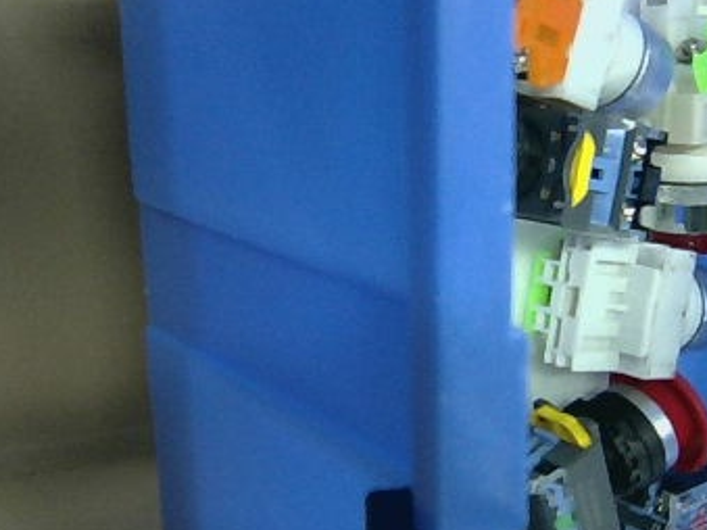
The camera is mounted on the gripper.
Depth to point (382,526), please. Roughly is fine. ~5 inches
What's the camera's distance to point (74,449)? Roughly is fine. ~12 inches
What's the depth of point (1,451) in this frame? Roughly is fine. ~12 inches
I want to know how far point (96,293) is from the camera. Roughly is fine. ~12 inches
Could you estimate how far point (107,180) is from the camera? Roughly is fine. ~12 inches
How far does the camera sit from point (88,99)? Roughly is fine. ~12 inches
